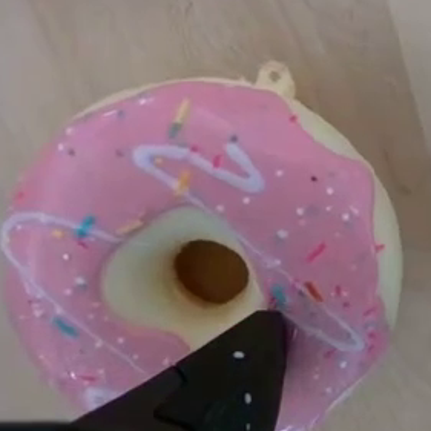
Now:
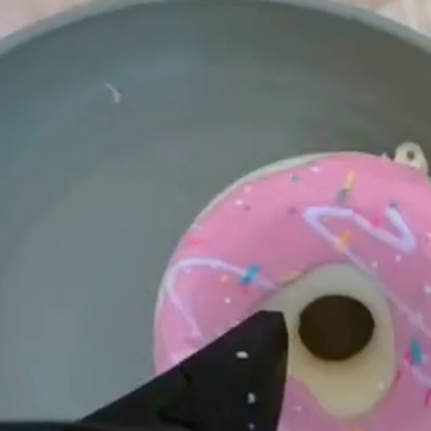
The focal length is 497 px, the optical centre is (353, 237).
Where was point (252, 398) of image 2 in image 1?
on the gripper
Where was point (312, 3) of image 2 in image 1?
out of view
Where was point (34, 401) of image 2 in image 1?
out of view
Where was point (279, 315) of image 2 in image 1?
on the gripper
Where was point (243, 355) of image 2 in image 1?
on the gripper
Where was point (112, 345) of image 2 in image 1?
out of view
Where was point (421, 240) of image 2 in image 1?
moved
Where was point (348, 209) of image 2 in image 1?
moved
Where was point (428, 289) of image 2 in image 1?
moved
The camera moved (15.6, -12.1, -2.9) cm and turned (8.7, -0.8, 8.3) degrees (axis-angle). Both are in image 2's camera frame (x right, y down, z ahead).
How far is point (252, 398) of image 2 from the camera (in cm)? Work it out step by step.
Same point in image 1: it moves with the camera, so can't triangulate
Estimated depth ≈ 7.7 cm
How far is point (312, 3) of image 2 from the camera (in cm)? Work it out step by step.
Same point in image 1: out of view, so can't triangulate
Estimated depth ≈ 12.5 cm
